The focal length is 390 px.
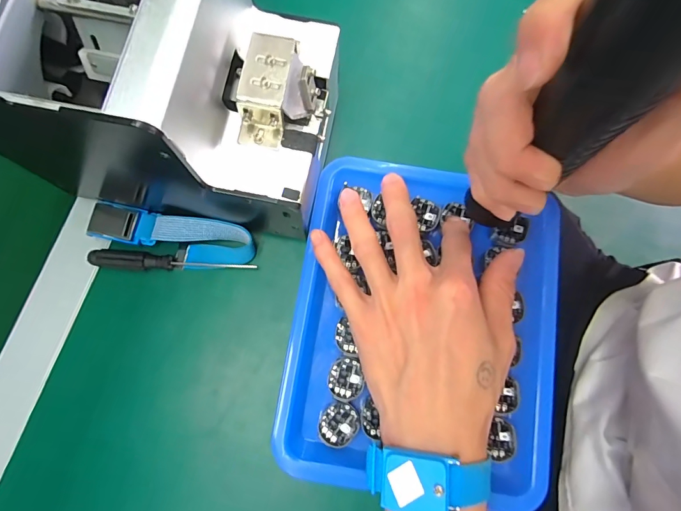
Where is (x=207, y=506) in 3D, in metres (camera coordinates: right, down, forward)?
(-0.093, 0.175, 0.270)

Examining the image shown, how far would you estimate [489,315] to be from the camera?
0.229 meters

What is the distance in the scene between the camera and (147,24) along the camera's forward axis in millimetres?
165

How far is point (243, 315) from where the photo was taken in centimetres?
29.2

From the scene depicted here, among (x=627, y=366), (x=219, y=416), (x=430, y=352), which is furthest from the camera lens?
(x=627, y=366)

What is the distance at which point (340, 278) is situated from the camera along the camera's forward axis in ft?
0.796

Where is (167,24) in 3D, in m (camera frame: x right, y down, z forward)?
(-0.075, -0.100, 0.167)

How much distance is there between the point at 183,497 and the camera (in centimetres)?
27.4

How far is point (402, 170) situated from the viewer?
0.283 meters

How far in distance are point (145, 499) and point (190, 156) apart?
0.786 feet

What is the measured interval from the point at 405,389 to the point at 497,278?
9.1 cm

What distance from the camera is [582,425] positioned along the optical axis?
398mm

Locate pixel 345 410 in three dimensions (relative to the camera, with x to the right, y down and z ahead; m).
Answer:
(0.004, 0.103, 0.258)

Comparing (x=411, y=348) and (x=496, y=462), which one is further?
(x=496, y=462)

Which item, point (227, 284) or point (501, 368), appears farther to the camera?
point (227, 284)

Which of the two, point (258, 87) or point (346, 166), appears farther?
point (346, 166)

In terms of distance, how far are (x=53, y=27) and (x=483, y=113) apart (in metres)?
0.228

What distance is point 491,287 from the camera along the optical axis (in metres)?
0.238

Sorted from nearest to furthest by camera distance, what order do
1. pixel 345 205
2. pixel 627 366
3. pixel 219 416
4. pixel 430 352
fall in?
pixel 430 352 < pixel 345 205 < pixel 219 416 < pixel 627 366

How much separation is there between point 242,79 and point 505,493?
0.291 m

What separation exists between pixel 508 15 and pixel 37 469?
527 millimetres

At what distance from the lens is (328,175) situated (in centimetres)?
27.8

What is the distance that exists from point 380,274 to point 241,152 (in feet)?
0.352
